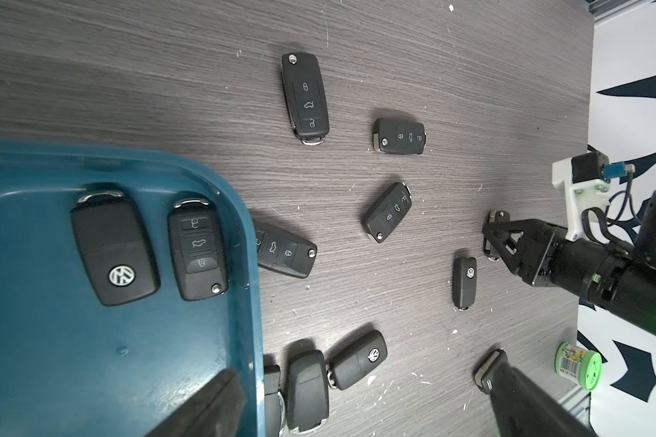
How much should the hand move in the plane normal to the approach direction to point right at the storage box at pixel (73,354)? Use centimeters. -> 18.6cm left, 5.6cm down
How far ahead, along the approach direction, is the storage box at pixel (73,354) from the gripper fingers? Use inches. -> about 2.4in
